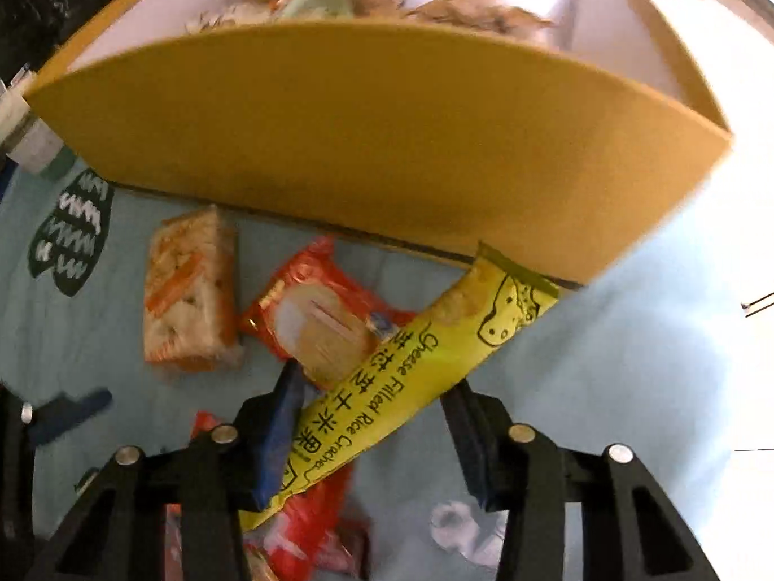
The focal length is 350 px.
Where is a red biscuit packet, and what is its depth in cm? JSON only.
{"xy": [314, 315], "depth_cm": 13.9}
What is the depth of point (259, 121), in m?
0.097
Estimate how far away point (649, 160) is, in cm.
6.0
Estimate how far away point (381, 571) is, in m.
0.117
